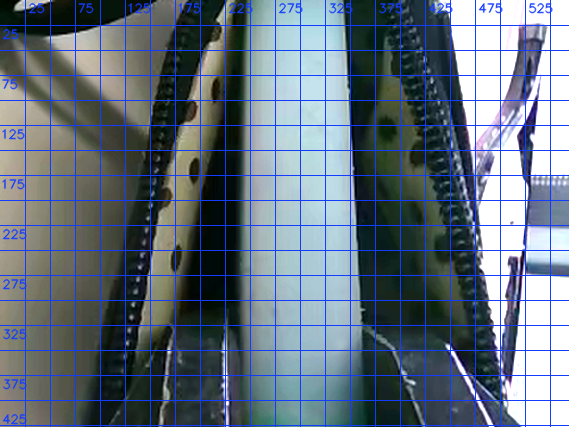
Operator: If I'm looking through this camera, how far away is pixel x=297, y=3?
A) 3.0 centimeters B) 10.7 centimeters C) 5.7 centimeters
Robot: B
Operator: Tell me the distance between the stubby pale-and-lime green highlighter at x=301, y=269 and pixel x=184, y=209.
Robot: 1.9 centimeters
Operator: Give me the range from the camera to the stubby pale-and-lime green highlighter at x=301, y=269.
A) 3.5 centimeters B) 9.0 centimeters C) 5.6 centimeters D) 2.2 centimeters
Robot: B
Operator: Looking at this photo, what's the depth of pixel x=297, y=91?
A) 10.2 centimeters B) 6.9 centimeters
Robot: A
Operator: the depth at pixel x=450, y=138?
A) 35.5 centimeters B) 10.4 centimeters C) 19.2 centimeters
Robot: B
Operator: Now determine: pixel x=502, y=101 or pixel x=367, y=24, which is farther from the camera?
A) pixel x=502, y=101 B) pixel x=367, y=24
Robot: A
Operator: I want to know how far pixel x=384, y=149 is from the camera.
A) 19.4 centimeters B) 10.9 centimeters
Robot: B
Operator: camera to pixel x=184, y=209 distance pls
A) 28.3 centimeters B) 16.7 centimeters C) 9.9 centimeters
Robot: C
